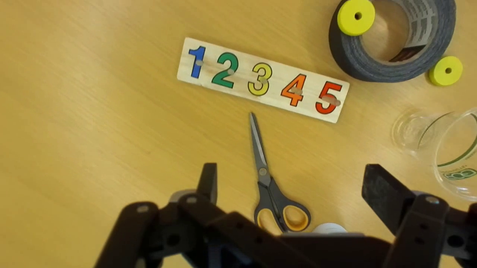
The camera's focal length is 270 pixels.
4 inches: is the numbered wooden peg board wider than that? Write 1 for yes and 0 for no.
0
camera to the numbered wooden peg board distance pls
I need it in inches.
~13.7 inches.
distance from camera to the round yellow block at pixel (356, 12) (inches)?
~11.0 inches.
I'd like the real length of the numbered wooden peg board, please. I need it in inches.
~8.5 inches.
